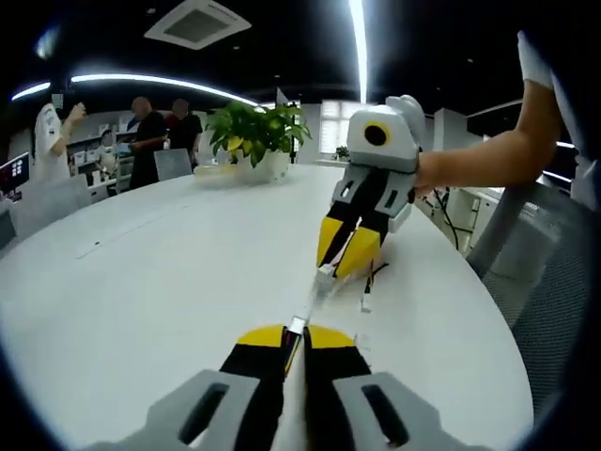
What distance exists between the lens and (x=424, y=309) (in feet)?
0.47

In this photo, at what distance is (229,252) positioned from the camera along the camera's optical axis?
0.764 feet

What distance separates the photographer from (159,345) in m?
0.10

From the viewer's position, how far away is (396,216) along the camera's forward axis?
16.2 cm

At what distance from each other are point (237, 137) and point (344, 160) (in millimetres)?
3404

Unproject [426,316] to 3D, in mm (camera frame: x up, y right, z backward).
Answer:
(-73, 113, -137)

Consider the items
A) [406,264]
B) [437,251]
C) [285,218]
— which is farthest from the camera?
[285,218]

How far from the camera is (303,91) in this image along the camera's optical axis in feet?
13.32

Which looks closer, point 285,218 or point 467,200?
point 285,218

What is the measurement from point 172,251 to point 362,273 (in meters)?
0.23

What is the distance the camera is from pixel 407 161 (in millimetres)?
168

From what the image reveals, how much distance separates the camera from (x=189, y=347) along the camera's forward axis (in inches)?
4.12

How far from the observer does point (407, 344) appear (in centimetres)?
11.3

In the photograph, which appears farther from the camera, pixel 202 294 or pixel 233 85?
pixel 233 85

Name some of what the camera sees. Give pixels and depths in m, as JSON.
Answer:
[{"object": "round white bench", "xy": [141, 282], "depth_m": 0.156}, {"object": "small white connector", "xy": [297, 325], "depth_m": 0.126}]

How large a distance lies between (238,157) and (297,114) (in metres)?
0.26

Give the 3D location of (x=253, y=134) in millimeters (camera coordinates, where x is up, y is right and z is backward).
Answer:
(317, -147, -575)

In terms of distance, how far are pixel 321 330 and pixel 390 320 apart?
0.07m
